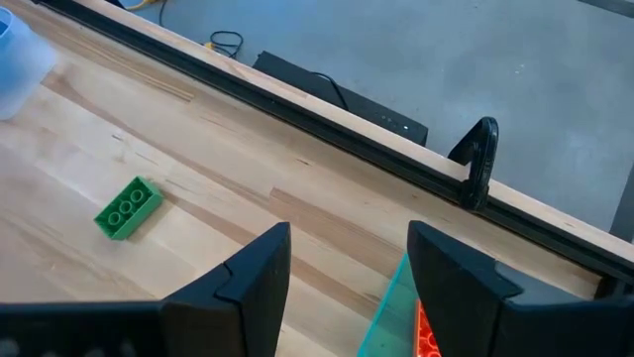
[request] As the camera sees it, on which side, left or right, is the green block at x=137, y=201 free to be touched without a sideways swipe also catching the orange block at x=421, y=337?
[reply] Left.
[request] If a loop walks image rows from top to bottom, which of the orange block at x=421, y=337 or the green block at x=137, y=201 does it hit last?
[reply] The orange block.
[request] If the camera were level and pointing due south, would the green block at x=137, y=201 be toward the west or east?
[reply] East.
